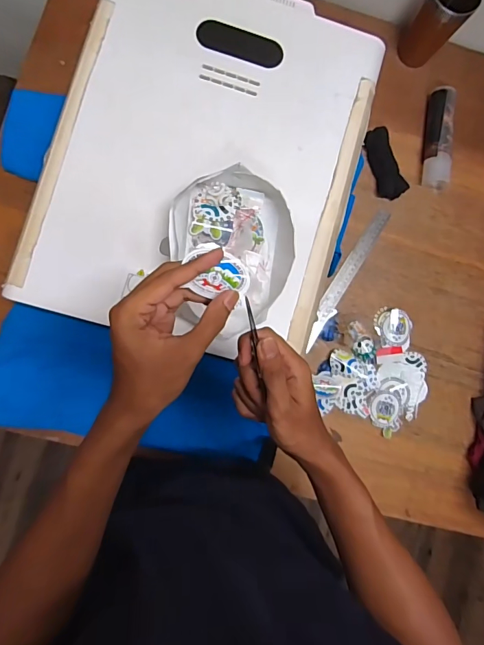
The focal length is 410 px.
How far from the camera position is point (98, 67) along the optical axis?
0.53 meters

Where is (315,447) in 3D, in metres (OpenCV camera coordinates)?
(0.067, 0.112, 0.378)

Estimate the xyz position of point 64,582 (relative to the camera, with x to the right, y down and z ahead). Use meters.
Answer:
(-0.142, 0.208, 0.348)

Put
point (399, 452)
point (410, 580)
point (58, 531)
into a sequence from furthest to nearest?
point (399, 452) → point (410, 580) → point (58, 531)

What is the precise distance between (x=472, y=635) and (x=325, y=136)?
1860 millimetres

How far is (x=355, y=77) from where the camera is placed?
0.55 meters

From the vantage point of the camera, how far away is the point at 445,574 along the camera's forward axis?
5.054 ft

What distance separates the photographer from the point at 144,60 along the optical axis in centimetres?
53.2

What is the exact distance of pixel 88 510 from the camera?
1.129 feet

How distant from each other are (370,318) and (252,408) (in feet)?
1.33

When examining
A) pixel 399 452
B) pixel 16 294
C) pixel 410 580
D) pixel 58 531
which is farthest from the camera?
pixel 399 452

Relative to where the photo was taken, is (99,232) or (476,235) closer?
(99,232)

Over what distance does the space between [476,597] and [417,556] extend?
0.25 meters

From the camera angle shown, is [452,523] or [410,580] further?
[452,523]

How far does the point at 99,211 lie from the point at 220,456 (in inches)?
14.97

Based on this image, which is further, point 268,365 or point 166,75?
point 166,75

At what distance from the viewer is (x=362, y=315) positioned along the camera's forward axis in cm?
72.8

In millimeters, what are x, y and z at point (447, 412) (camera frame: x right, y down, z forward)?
(373, 161, 742)

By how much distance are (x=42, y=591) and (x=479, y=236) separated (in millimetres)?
812

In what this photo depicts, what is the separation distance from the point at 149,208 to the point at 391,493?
2.059 feet

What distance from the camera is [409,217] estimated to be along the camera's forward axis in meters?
0.73

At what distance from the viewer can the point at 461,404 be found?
74.0 centimetres

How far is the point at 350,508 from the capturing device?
395mm
